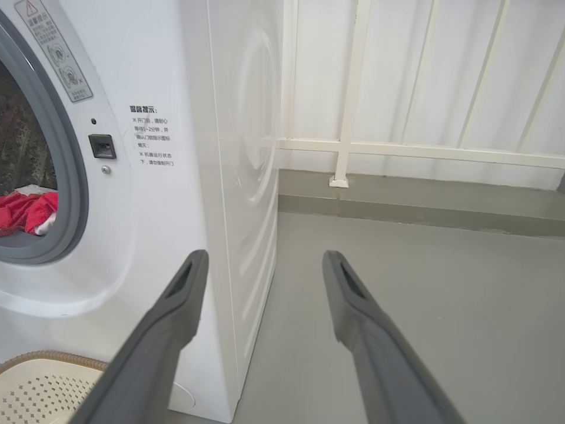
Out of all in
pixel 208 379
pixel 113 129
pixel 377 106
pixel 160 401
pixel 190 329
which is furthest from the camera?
pixel 377 106

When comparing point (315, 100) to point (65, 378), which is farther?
point (315, 100)

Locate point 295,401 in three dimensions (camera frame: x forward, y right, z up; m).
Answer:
(0.508, 0.024, -0.349)

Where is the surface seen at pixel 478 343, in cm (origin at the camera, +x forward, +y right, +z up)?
(64.9, 43.4, -29.3)

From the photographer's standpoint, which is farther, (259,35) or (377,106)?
(377,106)

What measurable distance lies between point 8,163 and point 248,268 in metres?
0.55

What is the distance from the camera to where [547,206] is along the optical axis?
1.11 m

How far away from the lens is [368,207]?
1114 millimetres

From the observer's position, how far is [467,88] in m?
1.10

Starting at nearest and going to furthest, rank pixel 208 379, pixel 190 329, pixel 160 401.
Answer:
pixel 160 401 → pixel 190 329 → pixel 208 379

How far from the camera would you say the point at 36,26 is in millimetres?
215

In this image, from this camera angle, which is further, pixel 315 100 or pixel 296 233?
pixel 315 100

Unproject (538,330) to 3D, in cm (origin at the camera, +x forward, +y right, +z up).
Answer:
(69.0, 60.1, -27.7)

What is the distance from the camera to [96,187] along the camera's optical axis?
0.913 ft

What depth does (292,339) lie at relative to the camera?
632 mm

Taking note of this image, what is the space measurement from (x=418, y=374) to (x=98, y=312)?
15.73 inches

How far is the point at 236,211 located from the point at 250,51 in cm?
19.0

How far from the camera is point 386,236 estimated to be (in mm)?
1036

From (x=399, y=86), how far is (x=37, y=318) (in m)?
1.26

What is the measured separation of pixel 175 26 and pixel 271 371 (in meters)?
0.58

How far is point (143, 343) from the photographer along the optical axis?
6.5 centimetres

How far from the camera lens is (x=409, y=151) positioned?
1.15 metres

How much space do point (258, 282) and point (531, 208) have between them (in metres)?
1.08
